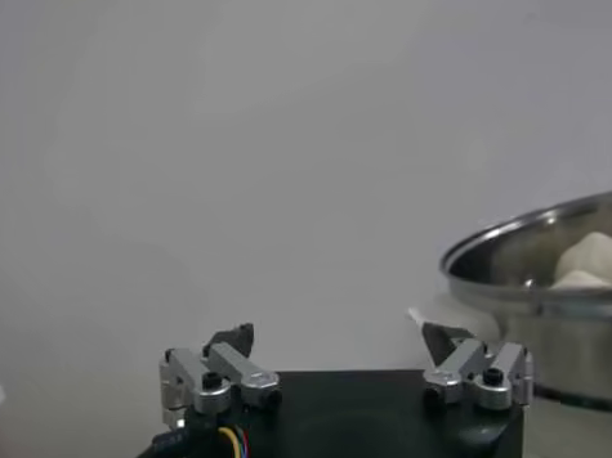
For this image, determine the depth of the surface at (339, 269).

It's roughly 26 inches from the lens.

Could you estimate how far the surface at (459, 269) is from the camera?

I'd say 15 inches.

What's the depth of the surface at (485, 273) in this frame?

It's about 17 inches away.

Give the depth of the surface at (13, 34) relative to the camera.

That's 24 inches.

